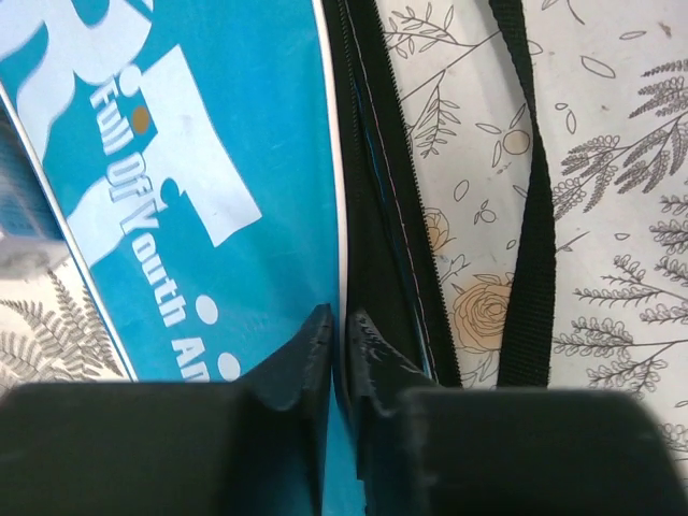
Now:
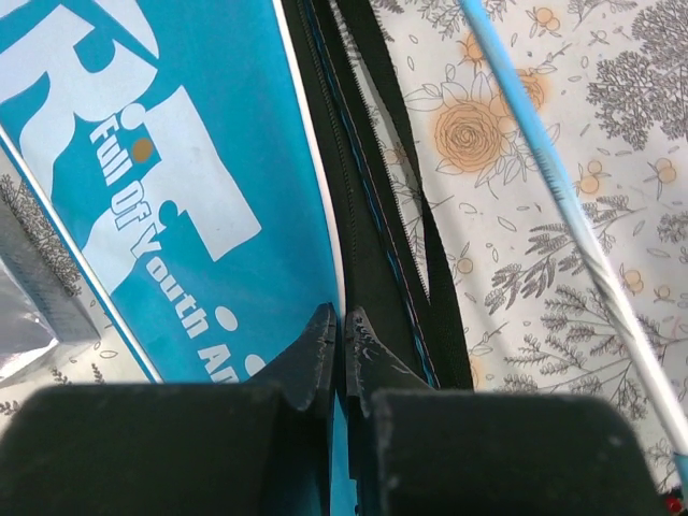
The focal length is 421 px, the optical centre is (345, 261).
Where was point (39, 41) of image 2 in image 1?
out of view
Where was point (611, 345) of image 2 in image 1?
out of view
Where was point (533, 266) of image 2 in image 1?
[644, 138]
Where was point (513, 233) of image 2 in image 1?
[608, 83]
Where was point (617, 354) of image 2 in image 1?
out of view
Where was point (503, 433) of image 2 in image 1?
on the gripper
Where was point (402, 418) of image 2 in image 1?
on the gripper
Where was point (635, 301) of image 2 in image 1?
out of view
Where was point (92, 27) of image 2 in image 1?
out of view
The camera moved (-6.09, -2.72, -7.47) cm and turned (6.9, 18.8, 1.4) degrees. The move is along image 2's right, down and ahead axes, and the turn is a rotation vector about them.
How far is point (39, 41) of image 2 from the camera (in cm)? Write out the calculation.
Match in image 1: out of view, so can't triangulate
Estimated depth ≈ 21.0 cm
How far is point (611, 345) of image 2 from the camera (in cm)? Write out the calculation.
Match in image 1: out of view, so can't triangulate
Estimated depth ≈ 24.2 cm
